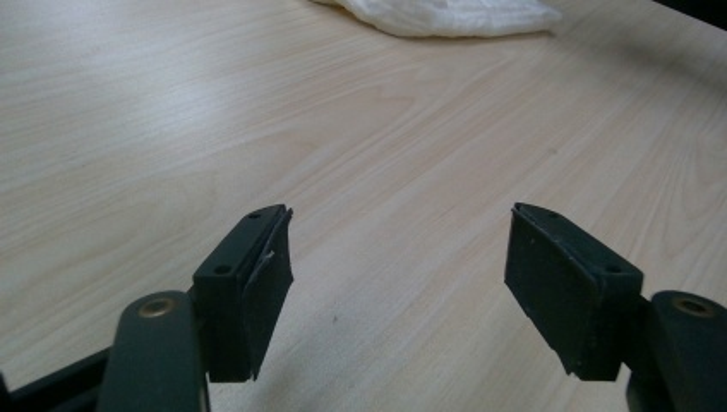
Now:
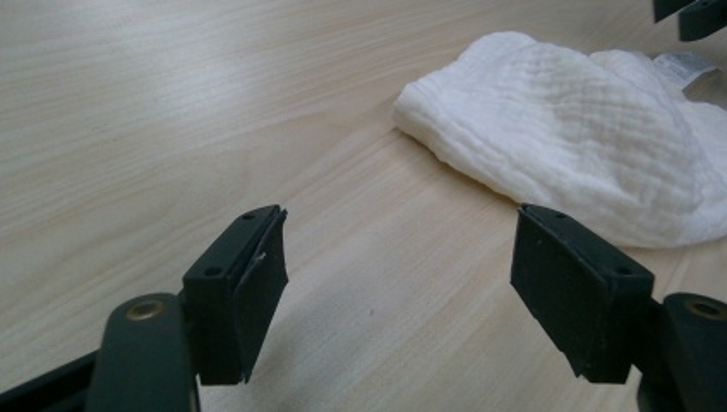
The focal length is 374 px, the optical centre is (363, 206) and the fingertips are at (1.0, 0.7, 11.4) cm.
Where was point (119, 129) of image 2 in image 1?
[87, 156]
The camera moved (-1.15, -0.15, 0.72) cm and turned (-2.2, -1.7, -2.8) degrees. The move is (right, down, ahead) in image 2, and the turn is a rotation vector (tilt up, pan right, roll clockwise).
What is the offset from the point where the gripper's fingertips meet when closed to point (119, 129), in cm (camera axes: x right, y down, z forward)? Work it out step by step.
Same point in image 1: (87, 156)
Lens distortion: small
Without the rotation = (87, 156) rotated by (2.2, 1.7, 2.8) degrees = (105, 130)
Parallax in x = 105 - 119 = -14 px
Pixels from centre = 105 - 363 = -258 px
Depth = (focal length * move right - pixels from centre * move ahead) / parallax = (374 * (-1.15) - (-258) * 0.72) / (-14) = (-430.1 - (-185.76)) / (-14) = -244.34 / (-14) = 17.5 cm
Right of the camera: about -11.6 cm
Down from the camera: about -3.6 cm
From the fingertips = (right, down, depth) - fingertips = (-11.6, -3.6, 17.5) - (1.0, 0.7, 11.4) = (-12.6, -4.3, 6.1) cm
Between the fingers? no
